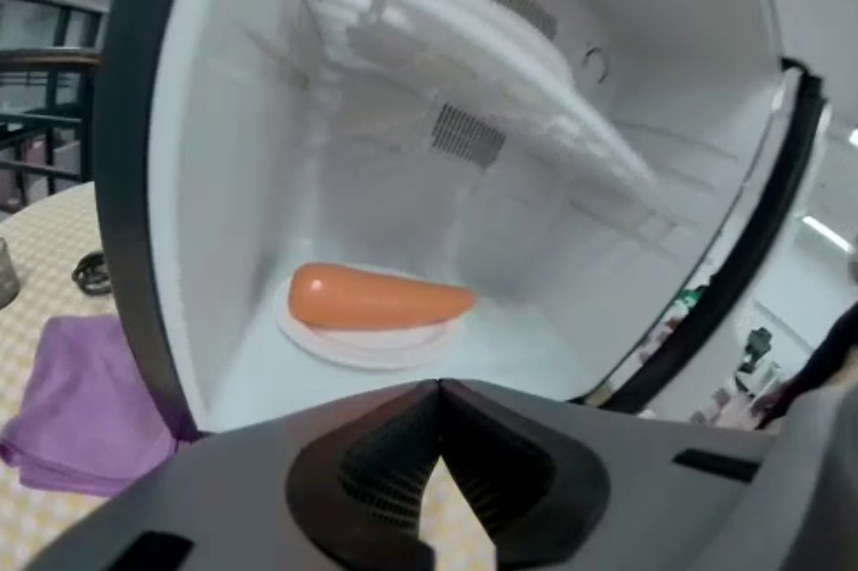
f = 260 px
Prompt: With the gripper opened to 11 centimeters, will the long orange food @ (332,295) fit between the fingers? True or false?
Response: True

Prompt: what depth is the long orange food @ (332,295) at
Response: It's 7.1 inches away.

